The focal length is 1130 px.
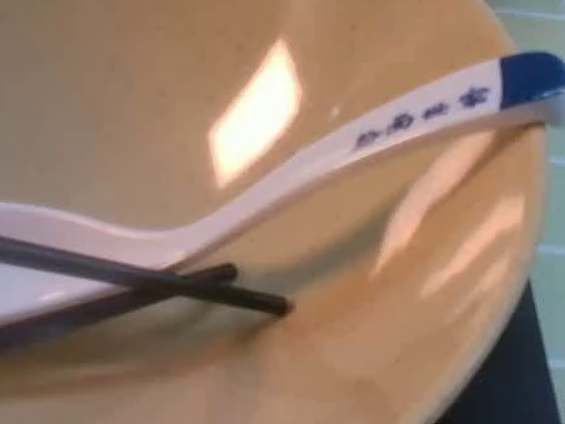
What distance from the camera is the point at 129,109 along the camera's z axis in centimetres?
27.8

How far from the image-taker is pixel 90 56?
0.910 feet

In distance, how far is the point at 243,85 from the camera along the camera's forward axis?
269mm

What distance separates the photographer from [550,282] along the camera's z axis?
284 mm

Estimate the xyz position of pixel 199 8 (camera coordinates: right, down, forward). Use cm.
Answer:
(-2.0, -4.9, 27.0)

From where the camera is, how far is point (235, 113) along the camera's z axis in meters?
0.269

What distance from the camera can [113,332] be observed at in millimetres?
253

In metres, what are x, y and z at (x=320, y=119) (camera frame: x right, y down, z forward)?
(0.009, -0.021, 0.255)

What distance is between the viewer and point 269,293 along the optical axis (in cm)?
24.9

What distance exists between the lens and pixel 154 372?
0.800ft

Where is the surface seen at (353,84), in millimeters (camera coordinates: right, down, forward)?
(16, -28, 248)

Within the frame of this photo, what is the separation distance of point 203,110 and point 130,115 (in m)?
0.018

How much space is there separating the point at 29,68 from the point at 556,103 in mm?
146

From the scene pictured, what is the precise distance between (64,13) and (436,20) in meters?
0.097

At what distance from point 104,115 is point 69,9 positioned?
2.7 cm

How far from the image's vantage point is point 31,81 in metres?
0.278
